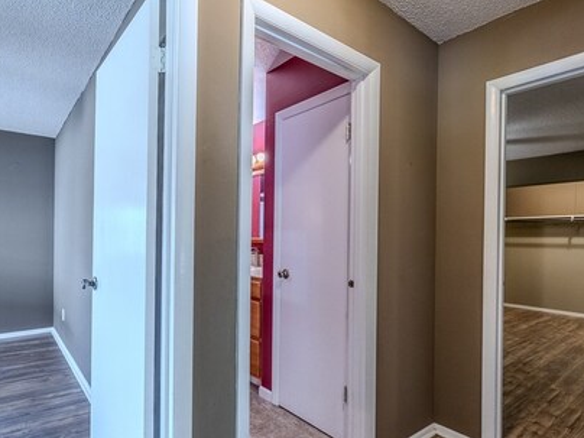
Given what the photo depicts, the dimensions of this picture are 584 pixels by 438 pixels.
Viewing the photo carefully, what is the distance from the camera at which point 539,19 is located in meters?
1.95

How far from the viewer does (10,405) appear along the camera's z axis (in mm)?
2339

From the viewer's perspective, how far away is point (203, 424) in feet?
3.87

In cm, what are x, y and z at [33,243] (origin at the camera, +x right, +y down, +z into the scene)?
(-303, 29, 411)

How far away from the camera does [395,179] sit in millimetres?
1990

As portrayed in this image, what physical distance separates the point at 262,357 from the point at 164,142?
1.91 metres

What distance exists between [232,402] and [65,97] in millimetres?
3025

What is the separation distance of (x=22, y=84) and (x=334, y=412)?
329 centimetres

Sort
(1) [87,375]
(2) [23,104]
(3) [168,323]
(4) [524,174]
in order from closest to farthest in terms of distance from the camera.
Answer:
(3) [168,323] → (1) [87,375] → (2) [23,104] → (4) [524,174]

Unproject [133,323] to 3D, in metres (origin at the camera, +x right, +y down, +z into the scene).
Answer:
(-0.58, 0.38, 1.29)

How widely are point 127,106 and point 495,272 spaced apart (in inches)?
77.4

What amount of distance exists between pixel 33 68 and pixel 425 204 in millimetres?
2802

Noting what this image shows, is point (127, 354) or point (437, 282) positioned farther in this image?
point (437, 282)

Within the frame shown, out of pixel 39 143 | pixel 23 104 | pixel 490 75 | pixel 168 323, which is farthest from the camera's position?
pixel 39 143

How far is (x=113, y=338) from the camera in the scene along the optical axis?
1483mm

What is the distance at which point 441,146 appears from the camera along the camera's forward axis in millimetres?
2256

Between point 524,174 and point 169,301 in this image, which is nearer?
point 169,301

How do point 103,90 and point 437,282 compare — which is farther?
point 437,282

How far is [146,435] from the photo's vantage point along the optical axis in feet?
3.88

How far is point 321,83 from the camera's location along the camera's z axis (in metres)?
2.30

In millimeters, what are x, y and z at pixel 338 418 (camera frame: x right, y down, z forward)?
(262, 1144, 2051)

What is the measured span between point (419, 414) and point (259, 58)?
2480 mm

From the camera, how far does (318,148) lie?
2.26m
